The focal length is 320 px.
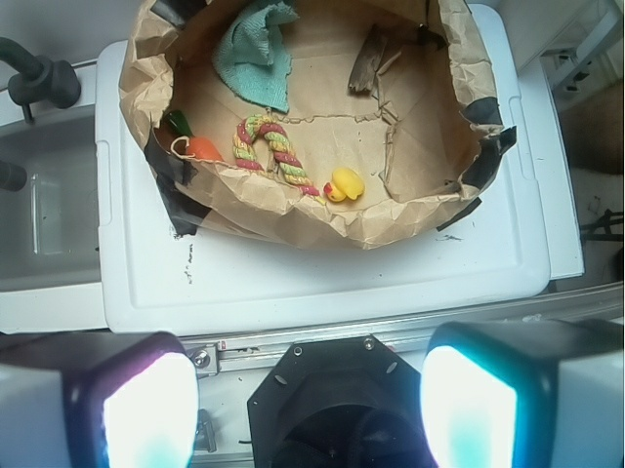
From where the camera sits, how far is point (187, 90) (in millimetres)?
308

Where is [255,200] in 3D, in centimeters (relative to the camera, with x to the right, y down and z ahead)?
(-2.6, -2.4, 20.0)

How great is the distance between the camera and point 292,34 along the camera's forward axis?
1.017 ft

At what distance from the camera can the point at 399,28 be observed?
0.992 ft

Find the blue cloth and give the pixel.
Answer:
(256,51)

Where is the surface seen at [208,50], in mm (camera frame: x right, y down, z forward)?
(-87, -186, 309)

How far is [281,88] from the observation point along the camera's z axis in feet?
1.011

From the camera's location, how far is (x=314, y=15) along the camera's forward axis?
0.985ft

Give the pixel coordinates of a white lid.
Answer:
(322, 277)

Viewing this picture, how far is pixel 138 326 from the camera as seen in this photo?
12.18 inches

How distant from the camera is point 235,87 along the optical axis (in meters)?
0.307

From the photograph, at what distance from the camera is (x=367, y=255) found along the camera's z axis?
1.018 feet
